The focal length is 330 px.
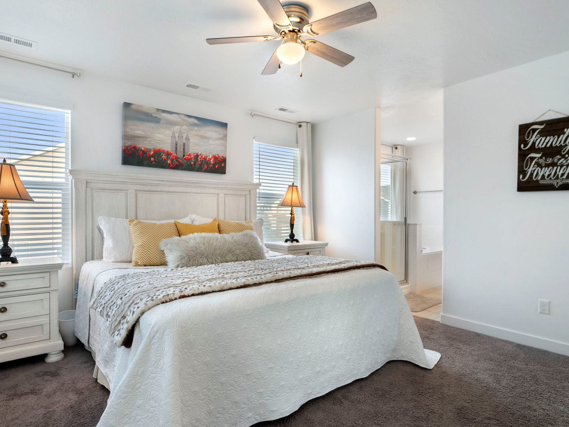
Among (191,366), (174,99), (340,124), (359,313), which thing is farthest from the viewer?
(340,124)

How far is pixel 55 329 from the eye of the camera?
2.47m

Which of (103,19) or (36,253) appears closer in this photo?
(103,19)

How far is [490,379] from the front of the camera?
7.67 feet

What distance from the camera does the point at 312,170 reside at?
507 cm

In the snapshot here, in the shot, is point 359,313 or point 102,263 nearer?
point 359,313

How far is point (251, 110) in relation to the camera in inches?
172

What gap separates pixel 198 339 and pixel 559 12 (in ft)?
9.70

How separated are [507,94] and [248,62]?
237 cm

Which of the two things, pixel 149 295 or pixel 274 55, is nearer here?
pixel 149 295

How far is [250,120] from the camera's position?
442cm

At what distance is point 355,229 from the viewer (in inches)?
176

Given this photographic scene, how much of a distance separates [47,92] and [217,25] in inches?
70.2

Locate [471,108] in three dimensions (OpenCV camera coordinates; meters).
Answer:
(1.84, -1.04, 3.38)

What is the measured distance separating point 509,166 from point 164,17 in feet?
10.3

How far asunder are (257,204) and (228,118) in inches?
46.3

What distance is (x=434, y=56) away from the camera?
287 centimetres

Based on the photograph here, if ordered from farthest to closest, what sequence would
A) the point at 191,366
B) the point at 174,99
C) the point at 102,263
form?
the point at 174,99, the point at 102,263, the point at 191,366

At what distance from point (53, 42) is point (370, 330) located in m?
3.21

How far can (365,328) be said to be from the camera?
89.2 inches

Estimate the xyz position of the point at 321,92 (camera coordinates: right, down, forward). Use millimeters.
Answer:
(406, -1330, 3694)

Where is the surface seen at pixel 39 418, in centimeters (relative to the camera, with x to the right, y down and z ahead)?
(-132, 110, 175)

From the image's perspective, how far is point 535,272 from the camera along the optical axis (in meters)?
2.98
